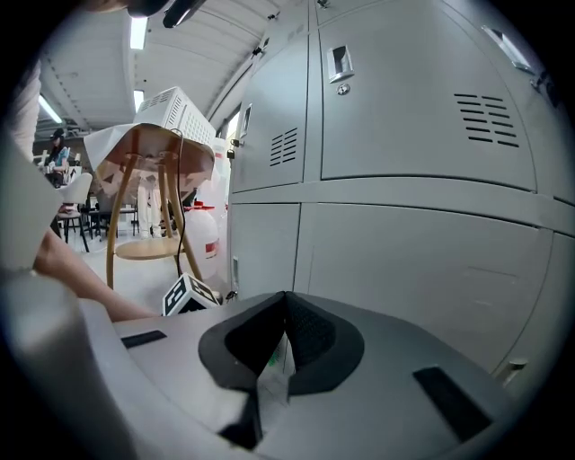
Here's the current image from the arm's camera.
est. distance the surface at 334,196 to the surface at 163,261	1181 millimeters.
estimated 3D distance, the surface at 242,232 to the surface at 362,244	287 millimeters.
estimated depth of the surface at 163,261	771 millimeters.
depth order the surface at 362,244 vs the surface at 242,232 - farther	The surface at 242,232.
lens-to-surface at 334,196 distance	166 millimeters.
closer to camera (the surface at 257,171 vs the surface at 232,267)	The surface at 257,171.
